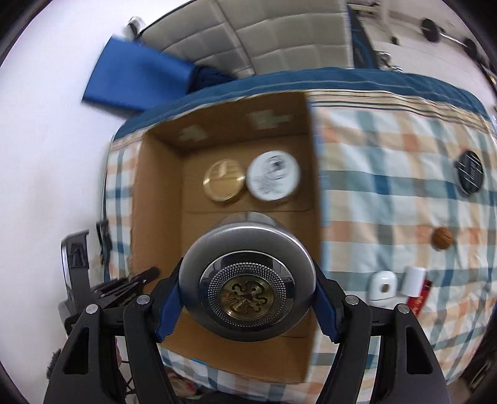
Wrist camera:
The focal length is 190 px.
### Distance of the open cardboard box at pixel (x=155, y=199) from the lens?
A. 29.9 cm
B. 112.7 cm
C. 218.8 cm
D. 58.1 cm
A.

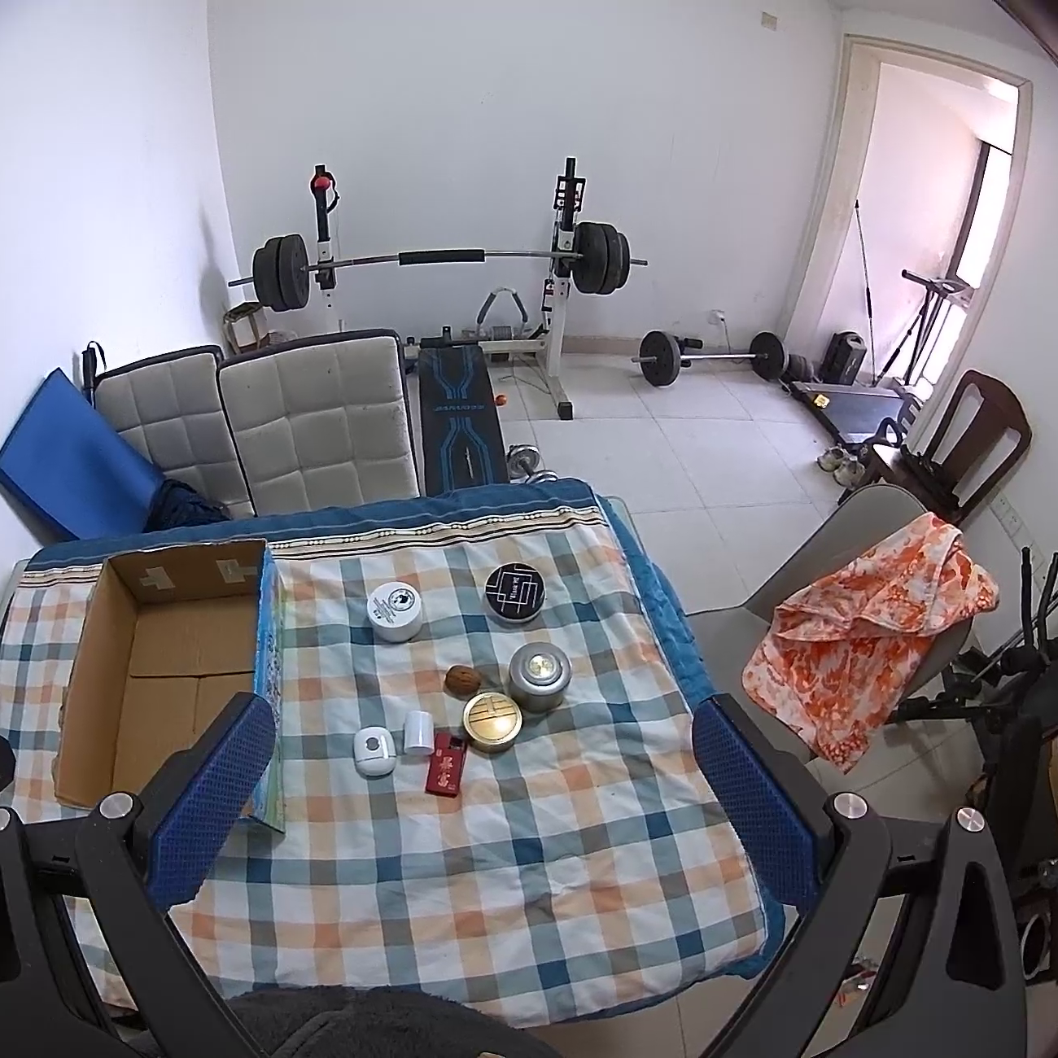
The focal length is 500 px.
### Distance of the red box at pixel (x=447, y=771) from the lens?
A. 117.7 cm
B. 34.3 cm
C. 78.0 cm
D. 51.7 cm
D.

